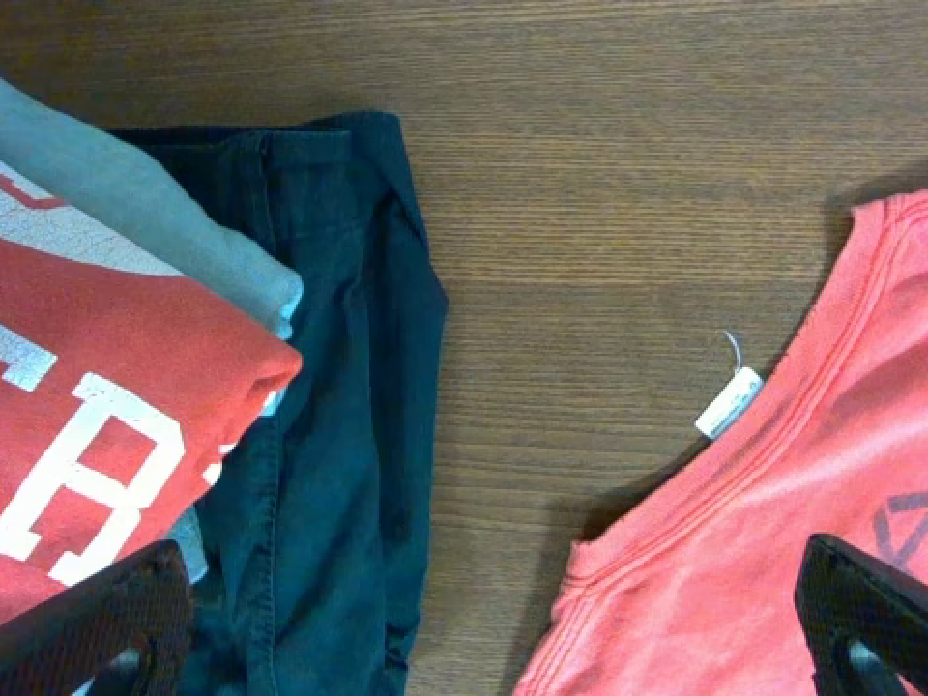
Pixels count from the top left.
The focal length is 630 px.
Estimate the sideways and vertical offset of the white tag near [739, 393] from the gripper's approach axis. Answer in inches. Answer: The sideways and vertical offset from the gripper's axis to the white tag near [739, 393] is 4.0 in to the right and 2.3 in down.
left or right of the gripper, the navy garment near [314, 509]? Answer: left
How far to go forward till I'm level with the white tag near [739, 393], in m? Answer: 0.157 m in the pointing direction.
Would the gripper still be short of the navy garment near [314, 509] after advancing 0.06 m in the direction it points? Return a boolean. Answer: true
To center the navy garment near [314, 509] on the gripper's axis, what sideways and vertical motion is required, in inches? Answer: You'd move 2.7 in to the left and 3.3 in down.
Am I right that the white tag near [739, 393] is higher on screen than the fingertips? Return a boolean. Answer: True.
